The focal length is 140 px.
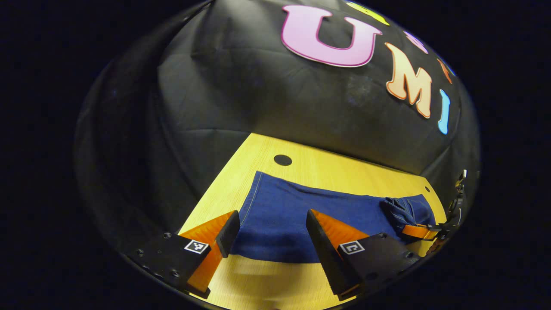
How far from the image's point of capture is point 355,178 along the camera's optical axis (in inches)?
15.28

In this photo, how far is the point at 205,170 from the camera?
54.9cm

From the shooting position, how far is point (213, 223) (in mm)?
109

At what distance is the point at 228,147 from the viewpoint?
527 millimetres

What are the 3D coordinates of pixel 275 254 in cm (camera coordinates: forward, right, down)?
(15.8, 0.0, 16.4)

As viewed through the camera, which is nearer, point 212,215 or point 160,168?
point 212,215

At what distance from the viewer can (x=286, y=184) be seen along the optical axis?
30.4 cm

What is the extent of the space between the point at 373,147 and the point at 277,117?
39.0 centimetres

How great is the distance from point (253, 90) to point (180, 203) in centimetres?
62.0

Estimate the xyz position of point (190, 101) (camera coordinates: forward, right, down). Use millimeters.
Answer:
(388, -303, -229)

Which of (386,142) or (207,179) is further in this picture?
(207,179)

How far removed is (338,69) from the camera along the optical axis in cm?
29.0

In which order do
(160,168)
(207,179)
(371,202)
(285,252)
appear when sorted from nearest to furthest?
1. (285,252)
2. (371,202)
3. (160,168)
4. (207,179)

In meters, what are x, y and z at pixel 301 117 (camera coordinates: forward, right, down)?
(0.426, 0.087, -0.147)

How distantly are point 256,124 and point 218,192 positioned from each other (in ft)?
0.996

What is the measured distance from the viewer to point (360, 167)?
0.451 metres

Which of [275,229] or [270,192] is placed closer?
[275,229]

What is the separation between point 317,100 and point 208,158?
47.6 centimetres

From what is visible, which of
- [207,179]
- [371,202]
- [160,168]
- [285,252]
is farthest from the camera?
[207,179]

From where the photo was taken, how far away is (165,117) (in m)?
0.373

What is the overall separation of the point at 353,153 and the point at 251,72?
1.611 feet

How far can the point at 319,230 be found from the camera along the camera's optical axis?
0.102 metres

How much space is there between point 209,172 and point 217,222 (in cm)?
51.0
